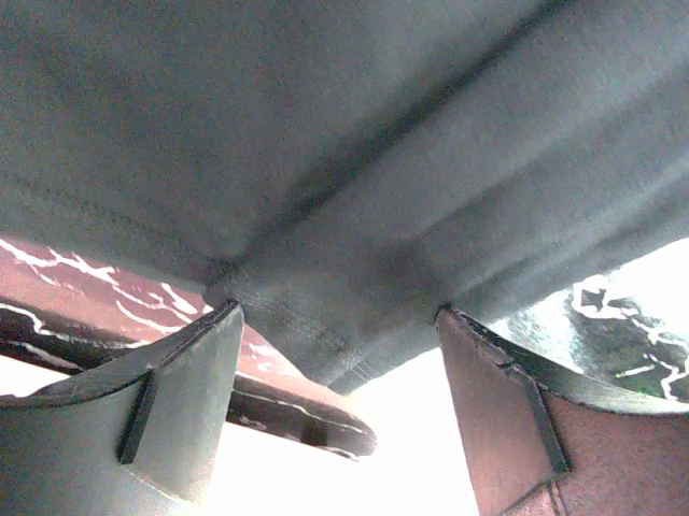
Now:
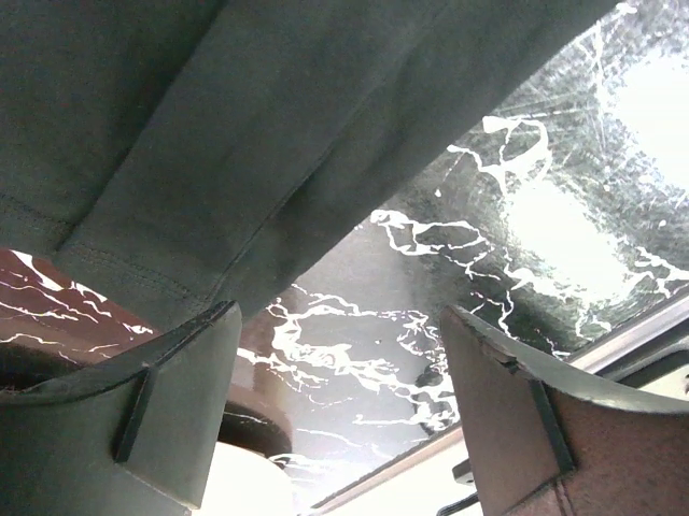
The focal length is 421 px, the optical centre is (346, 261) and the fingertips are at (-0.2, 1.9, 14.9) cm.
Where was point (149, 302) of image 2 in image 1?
[297, 346]
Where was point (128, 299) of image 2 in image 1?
[277, 342]
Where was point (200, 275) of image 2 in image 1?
[363, 329]
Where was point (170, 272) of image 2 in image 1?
[331, 321]
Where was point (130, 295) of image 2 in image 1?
[281, 338]
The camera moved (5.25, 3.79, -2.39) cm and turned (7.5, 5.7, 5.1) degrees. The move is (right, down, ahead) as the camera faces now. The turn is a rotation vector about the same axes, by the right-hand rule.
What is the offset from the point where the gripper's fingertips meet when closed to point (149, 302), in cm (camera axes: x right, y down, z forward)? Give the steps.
Match in image 1: (297, 346)
Lens distortion: small
Corrected for the turn = (297, 346) rotated by (-7.5, -5.7, -5.1) degrees = (262, 413)
Disparity in x = 262 - 149 = 113 px
Pixels from centre = 262 - 346 = -84 px
Depth = (focal length × move right - pixels from centre × move ahead) / disparity = (421 × 5.25 - (-84) × (-2.39)) / 113 = (2210.25 - 200.76) / 113 = 2009.49 / 113 = 17.8 cm
Right of the camera = (x - centre x) × depth / focal length = (149 - 346) × 17.8 / 421 = -8.3 cm
Down from the camera = (y - centre y) × depth / focal length = (302 - 261) × 17.8 / 421 = 1.7 cm
Offset = (right, down, depth) - fingertips = (-8.3, 1.7, 17.8) - (-0.2, 1.9, 14.9) = (-8.1, -0.2, 2.9) cm
Is that point where the fingertips would close? no
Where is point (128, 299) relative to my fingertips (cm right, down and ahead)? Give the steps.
Match in image 1: (277, 342)
Lens distortion: small
Corrected for the turn = (277, 342) rotated by (-7.5, -5.7, -5.1) degrees = (240, 412)
Disparity in y = 412 - 299 = 113 px
Pixels from centre = 412 - 261 = 151 px
Depth = (focal length × move down - pixels from centre × move ahead) / disparity = (421 × 3.79 - 151 × (-2.39)) / 113 = (1595.59 - (-360.89)) / 113 = 1956.48 / 113 = 17.3 cm
Right of the camera = (x - centre x) × depth / focal length = (128 - 346) × 17.3 / 421 = -9.0 cm
Down from the camera = (y - centre y) × depth / focal length = (299 - 261) × 17.3 / 421 = 1.6 cm
Offset = (right, down, depth) - fingertips = (-9.0, 1.6, 17.3) - (-0.2, 1.9, 14.9) = (-8.8, -0.3, 2.4) cm
Is that point where the fingertips would close? no
